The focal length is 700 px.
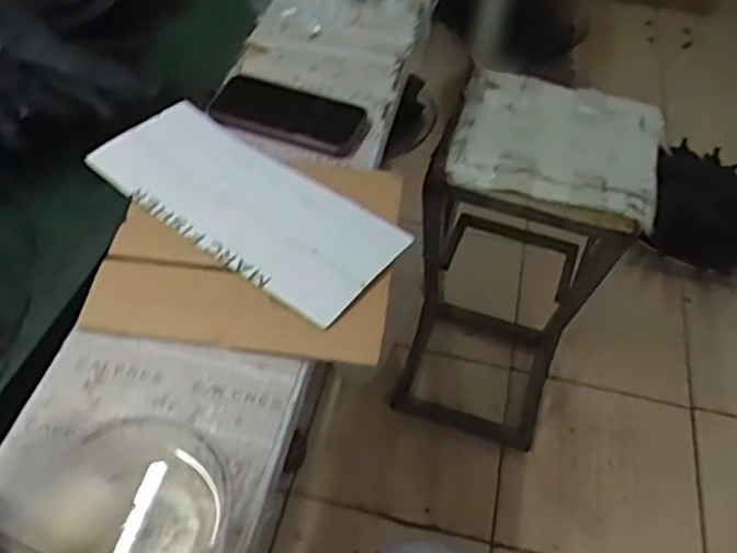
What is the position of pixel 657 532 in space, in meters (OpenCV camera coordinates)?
(0.549, 0.486, 1.326)

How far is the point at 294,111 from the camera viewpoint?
771 mm

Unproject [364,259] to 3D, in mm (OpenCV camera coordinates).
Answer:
(-3, -15, 607)

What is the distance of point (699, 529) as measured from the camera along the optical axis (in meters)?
1.320

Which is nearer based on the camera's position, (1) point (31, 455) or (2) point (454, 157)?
(1) point (31, 455)

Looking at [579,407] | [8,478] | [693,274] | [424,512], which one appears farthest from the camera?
[693,274]

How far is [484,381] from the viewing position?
1515 millimetres

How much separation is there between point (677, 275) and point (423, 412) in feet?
2.614

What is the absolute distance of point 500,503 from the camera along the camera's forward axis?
4.539ft

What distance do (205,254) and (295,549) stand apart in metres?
0.854

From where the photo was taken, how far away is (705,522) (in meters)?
1.327

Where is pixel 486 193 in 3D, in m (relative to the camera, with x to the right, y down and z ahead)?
(0.166, -0.117, 0.986)

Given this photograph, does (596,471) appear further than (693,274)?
No

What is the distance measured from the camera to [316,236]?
0.622m

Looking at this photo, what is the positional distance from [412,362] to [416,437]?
16.5 cm

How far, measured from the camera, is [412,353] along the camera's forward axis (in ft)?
5.072

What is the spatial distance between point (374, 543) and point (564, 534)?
37.1cm

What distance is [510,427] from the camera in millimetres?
1468

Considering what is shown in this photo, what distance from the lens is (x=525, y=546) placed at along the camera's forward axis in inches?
52.66

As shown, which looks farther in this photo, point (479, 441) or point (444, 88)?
point (444, 88)

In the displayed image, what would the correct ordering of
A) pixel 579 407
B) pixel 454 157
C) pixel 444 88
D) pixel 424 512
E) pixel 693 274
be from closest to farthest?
pixel 454 157, pixel 424 512, pixel 579 407, pixel 693 274, pixel 444 88

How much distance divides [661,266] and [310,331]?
4.646 ft

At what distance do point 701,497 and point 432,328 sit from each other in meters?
0.622
